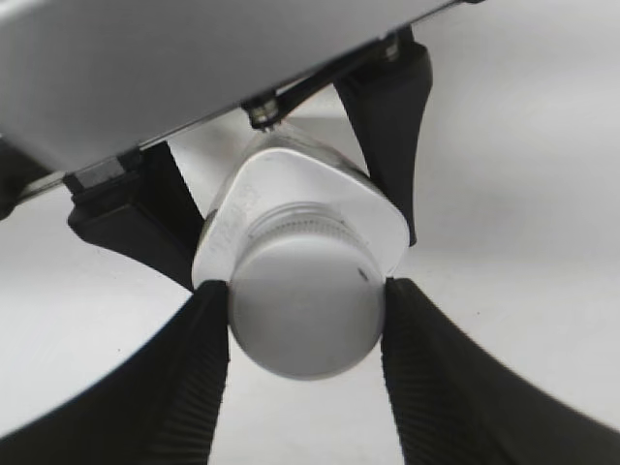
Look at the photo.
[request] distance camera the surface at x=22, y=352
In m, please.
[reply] In camera coordinates, the surface at x=22, y=352 has a depth of 0.247 metres.
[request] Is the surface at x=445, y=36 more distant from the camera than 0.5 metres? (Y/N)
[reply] N
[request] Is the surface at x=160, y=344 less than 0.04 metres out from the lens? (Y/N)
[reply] N
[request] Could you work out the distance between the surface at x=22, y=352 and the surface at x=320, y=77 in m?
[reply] Straight-line distance, the surface at x=22, y=352 to the surface at x=320, y=77: 0.219 metres.
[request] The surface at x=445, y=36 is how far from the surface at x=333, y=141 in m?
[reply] In the real scene, the surface at x=333, y=141 and the surface at x=445, y=36 are separated by 0.070 metres, point to point.
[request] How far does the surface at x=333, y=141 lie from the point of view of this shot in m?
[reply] The distance between the lens and the surface at x=333, y=141 is 0.232 metres.
